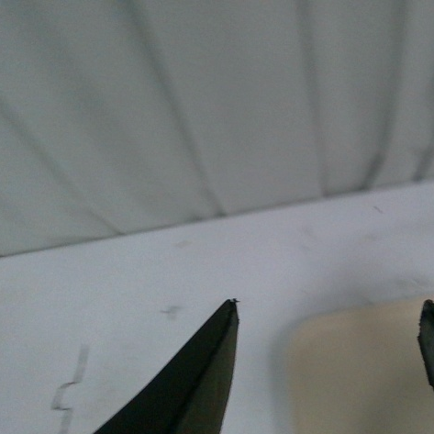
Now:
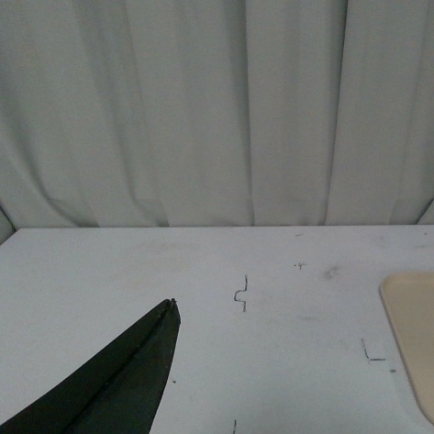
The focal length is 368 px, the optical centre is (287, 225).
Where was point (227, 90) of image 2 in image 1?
out of view
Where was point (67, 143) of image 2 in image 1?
out of view
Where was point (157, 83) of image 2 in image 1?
out of view
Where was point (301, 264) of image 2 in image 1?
[175, 308]
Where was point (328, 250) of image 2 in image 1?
[220, 270]
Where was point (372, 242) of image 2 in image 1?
[292, 242]
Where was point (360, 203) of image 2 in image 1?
[262, 184]
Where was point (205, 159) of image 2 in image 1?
out of view
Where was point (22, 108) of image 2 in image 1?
out of view
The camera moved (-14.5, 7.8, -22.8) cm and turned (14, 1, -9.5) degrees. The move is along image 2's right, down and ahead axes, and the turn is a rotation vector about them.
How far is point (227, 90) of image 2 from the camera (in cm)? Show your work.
Same point in image 1: out of view, so can't triangulate
Estimated depth ≈ 46.6 cm
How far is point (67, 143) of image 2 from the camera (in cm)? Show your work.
Same point in image 1: out of view, so can't triangulate
Estimated depth ≈ 50.3 cm
